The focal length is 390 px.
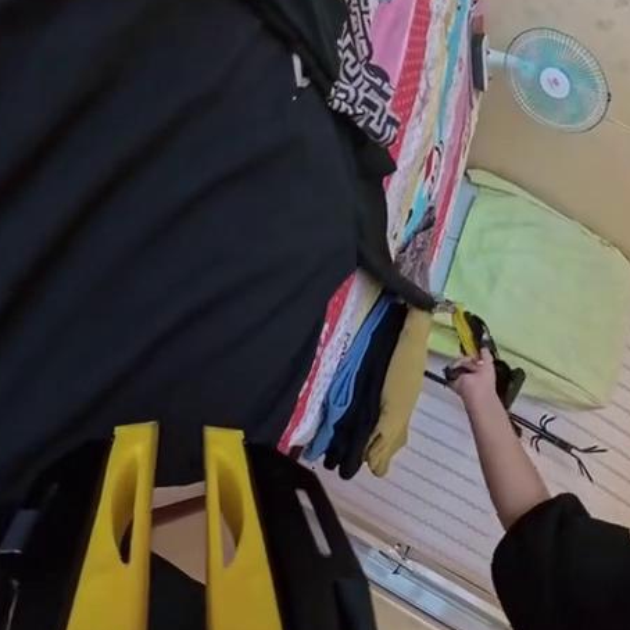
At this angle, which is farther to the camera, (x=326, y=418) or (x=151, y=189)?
(x=326, y=418)

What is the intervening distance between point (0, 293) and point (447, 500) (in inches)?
98.53

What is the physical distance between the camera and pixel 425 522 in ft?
7.180

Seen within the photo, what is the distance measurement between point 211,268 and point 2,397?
0.145 m

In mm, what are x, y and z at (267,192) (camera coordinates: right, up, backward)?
(-30, 88, -281)

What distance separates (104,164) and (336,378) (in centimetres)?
52.4

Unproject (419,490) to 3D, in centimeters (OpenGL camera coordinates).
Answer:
(68.5, -99.5, -224.1)

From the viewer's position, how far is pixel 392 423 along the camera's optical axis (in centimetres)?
67.1

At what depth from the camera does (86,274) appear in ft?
0.512

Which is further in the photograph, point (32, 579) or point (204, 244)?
point (204, 244)

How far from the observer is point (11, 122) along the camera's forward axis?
0.111 meters

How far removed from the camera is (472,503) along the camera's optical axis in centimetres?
213.5

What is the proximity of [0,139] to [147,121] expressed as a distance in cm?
7.5

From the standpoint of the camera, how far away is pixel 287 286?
13.28 inches

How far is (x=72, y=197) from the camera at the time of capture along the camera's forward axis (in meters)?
0.142

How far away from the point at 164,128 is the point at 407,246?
27.34 inches

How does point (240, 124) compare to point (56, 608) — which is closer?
point (56, 608)

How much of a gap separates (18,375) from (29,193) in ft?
0.251

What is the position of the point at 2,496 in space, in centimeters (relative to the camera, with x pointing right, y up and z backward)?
(-15.3, -8.3, -13.6)

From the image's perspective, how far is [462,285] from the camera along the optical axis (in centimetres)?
204.7

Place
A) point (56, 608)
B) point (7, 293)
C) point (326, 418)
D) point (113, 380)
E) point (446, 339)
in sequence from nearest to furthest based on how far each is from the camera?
1. point (56, 608)
2. point (7, 293)
3. point (113, 380)
4. point (326, 418)
5. point (446, 339)

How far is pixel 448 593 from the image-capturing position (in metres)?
1.623

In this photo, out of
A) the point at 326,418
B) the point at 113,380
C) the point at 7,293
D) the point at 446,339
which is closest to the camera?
the point at 7,293
